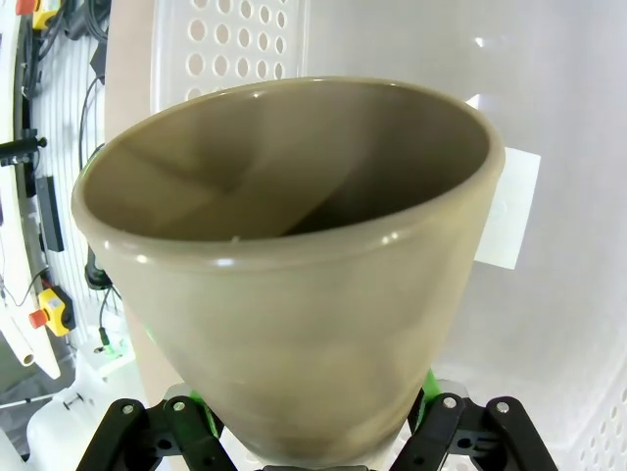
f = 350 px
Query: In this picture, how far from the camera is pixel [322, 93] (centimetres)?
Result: 9.7
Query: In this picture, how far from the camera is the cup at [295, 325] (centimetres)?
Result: 5.3
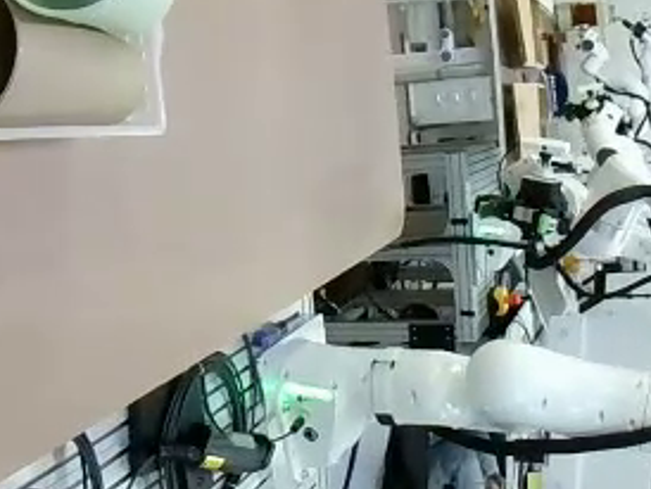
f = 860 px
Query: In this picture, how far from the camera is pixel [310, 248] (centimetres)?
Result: 100.3
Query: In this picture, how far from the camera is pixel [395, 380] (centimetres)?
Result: 120.0
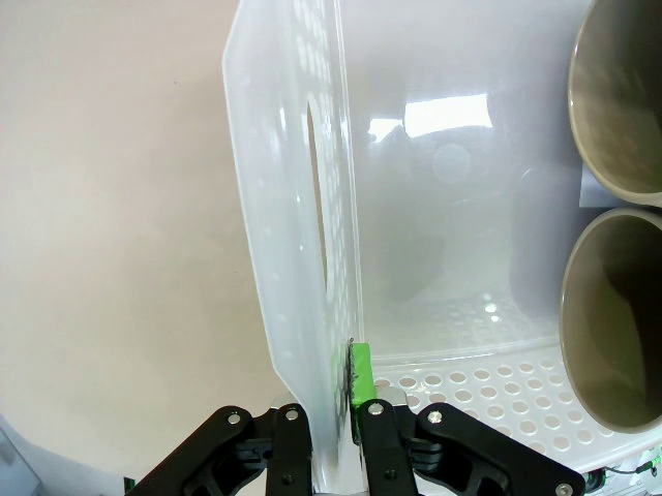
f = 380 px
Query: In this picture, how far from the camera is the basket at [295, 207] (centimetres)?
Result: 7.9
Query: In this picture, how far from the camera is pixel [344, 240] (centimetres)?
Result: 16.8
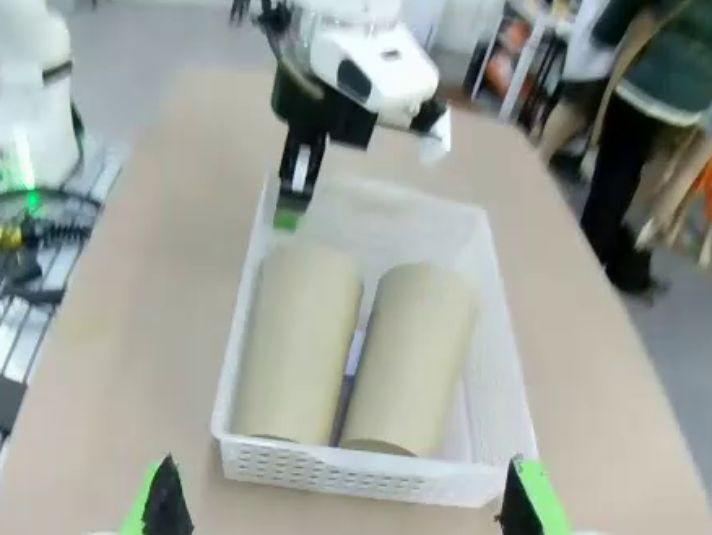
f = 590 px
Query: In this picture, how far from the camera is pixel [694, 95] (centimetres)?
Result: 160.7
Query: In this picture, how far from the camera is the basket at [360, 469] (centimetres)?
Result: 34.8
